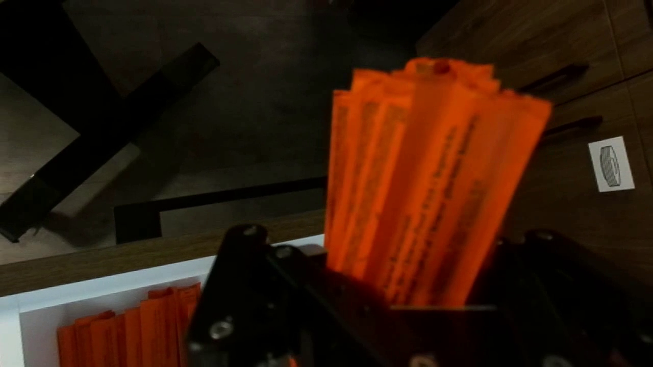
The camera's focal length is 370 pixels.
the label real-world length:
3.9 inches.
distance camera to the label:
27.8 inches.
